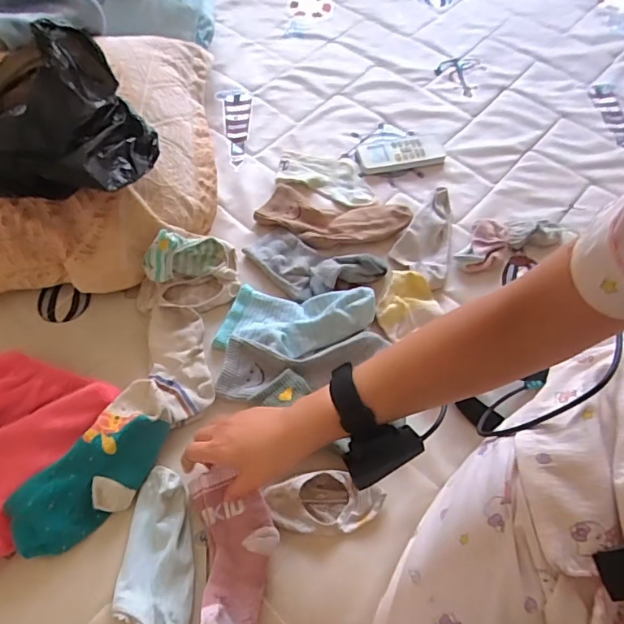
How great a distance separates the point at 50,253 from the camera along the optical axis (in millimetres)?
578

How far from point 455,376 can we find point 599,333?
0.334 ft

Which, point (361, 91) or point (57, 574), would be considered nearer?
point (57, 574)

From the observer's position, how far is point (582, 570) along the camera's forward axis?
36.9 centimetres

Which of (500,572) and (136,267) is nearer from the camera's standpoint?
(500,572)

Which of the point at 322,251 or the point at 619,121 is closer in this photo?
the point at 322,251

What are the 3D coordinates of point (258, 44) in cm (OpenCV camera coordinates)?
(-10.2, -48.5, 93.3)

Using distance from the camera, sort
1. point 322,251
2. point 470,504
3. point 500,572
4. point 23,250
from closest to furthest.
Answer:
point 500,572 < point 470,504 < point 23,250 < point 322,251

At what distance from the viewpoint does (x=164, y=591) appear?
17.01 inches

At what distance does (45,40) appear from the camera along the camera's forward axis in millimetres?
407

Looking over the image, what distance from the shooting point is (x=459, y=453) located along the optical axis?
543 millimetres

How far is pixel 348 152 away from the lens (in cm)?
79.2

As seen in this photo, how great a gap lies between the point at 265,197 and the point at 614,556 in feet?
1.953

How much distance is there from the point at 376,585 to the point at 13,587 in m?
0.359

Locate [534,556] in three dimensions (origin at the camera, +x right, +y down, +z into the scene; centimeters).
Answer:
(17.1, 19.1, 37.3)

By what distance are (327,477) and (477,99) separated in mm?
694

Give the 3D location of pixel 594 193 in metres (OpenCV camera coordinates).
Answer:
(0.412, -0.169, 0.767)

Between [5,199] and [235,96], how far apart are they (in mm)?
438

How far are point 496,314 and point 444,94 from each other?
2.082ft

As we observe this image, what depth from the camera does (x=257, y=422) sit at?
446 millimetres

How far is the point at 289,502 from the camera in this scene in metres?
0.491

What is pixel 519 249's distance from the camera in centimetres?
70.0

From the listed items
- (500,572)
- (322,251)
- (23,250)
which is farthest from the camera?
(322,251)
